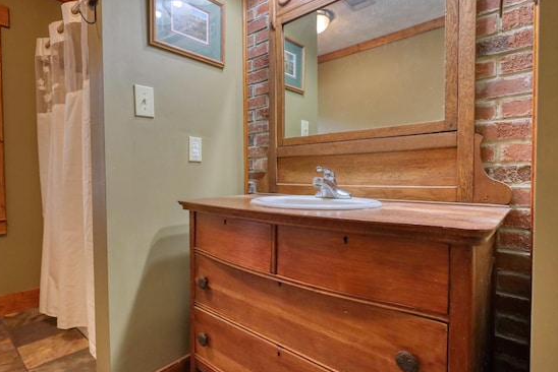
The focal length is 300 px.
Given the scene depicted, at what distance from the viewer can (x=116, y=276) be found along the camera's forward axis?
3.84 ft

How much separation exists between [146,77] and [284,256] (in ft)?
3.11

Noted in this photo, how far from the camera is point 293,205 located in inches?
36.8

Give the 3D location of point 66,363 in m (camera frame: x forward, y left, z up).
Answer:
(1.53, 1.10, -0.92)

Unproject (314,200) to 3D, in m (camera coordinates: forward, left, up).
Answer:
(1.18, -0.14, -0.06)

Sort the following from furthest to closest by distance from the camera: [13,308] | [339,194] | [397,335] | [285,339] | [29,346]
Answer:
[13,308]
[29,346]
[339,194]
[285,339]
[397,335]

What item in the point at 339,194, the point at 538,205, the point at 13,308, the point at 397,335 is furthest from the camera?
the point at 13,308

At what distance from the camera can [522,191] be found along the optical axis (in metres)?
0.96

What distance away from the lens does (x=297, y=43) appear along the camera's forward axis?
1.50 m

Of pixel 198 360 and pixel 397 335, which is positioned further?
pixel 198 360

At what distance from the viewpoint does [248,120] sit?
1.71 meters

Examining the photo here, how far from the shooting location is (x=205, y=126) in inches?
58.5

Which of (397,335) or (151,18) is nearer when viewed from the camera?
(397,335)

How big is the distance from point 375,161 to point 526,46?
573mm

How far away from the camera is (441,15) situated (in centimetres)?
108

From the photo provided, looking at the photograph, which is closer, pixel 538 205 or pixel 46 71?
pixel 538 205

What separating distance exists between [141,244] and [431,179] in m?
1.17

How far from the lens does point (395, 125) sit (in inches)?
46.8

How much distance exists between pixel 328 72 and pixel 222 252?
0.94 m

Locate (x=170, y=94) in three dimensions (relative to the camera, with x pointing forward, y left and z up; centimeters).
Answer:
(133, 49, 42)

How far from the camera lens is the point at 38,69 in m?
1.91

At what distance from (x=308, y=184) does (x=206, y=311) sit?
0.71 m

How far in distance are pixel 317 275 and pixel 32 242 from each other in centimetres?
234
